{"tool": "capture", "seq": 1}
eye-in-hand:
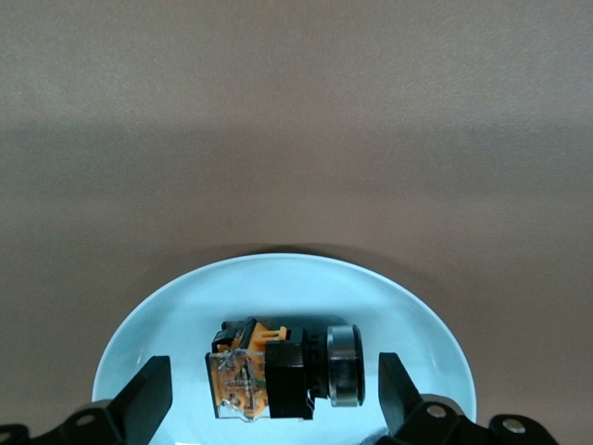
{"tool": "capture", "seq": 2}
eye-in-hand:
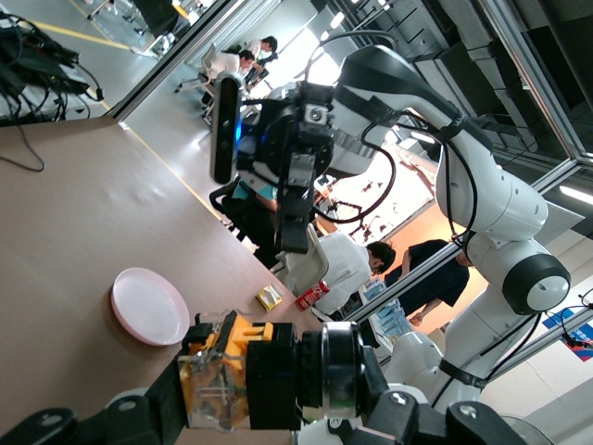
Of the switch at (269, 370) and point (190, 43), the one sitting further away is point (190, 43).
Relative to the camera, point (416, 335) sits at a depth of 89.1 cm.
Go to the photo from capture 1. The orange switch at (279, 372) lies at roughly 14.8 cm from the camera.
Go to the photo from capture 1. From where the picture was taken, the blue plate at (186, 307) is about 17.3 cm away.
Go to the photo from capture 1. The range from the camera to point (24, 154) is 15.5 cm.
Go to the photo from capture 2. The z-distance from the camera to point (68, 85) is 109.2 cm.
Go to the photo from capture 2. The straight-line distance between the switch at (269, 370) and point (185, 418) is 4.4 cm.
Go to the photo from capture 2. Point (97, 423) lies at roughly 11.0 cm from the camera.
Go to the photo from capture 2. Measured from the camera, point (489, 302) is 66.7 cm away.
